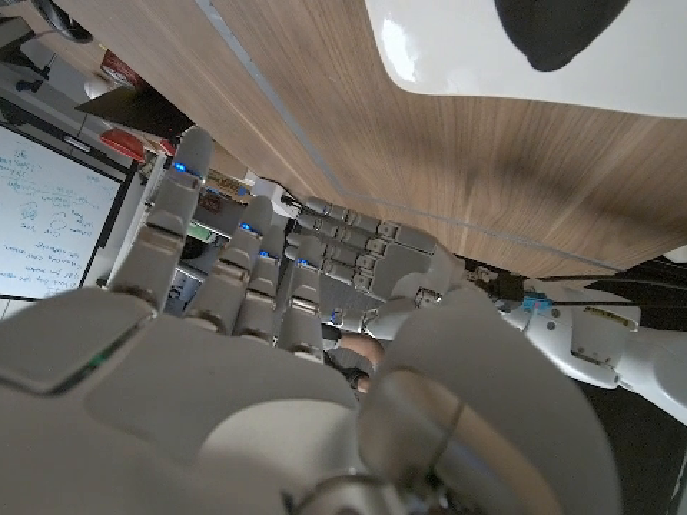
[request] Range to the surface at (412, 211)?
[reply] About 598 millimeters
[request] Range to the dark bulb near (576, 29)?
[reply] About 147 millimeters
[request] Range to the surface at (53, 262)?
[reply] About 1582 millimeters
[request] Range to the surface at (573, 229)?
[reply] About 442 millimeters
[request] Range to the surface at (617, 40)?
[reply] About 186 millimeters
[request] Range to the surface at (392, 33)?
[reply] About 219 millimeters
